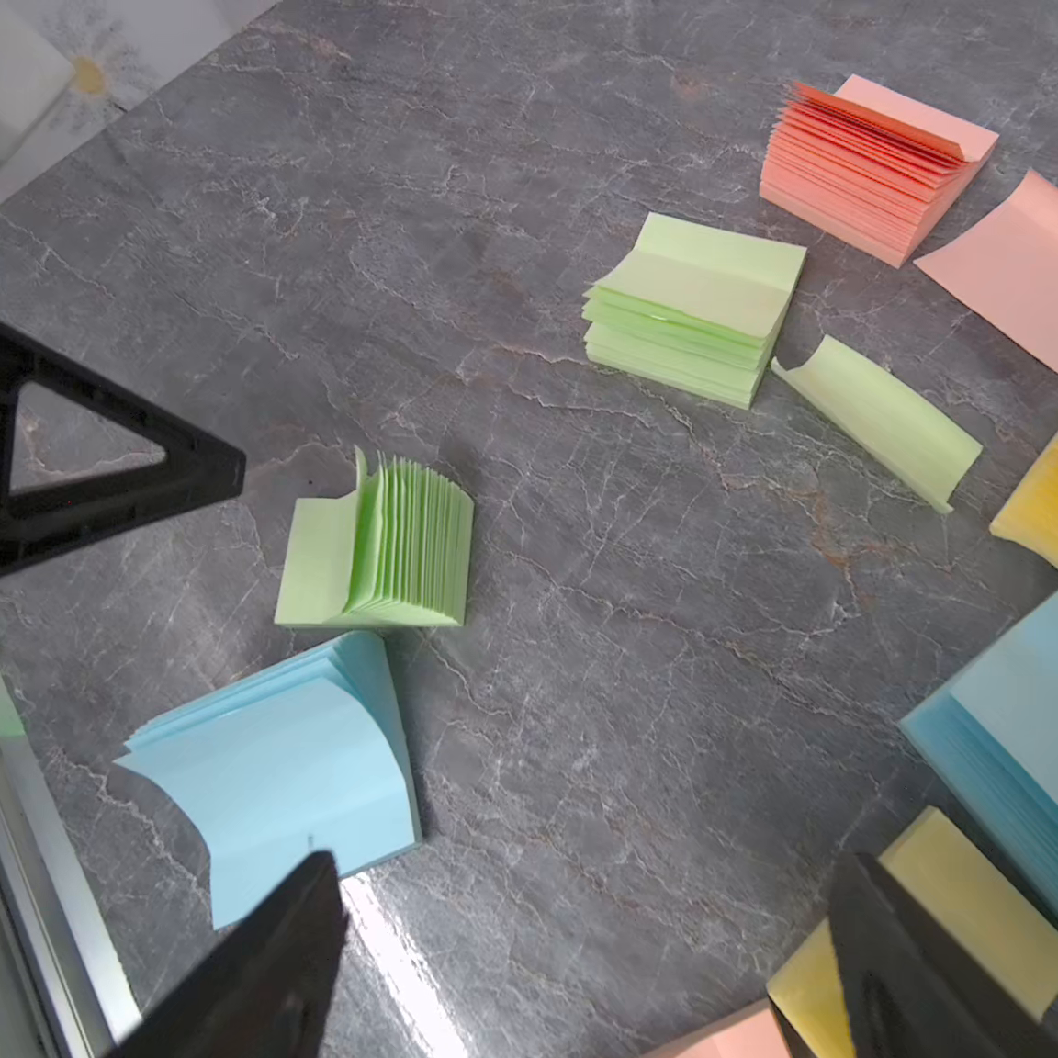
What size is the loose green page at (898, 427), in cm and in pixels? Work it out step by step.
Physical size ≈ 7.7 cm
Endpoints: (811, 355), (961, 479)
Apparent size = √((961 - 811)² + (479 - 355)²) = 195 px
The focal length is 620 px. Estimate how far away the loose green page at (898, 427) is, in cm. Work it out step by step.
Distance = focal length · physical size / apparent size = 620 · 7.7 / 195 = 24.5 cm
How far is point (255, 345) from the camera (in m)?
0.33
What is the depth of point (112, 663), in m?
0.28
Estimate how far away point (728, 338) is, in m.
0.26
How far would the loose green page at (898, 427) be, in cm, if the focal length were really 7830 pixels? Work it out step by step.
Distance = focal length · physical size / apparent size = 7830 · 7.7 / 195 = 309.2 cm
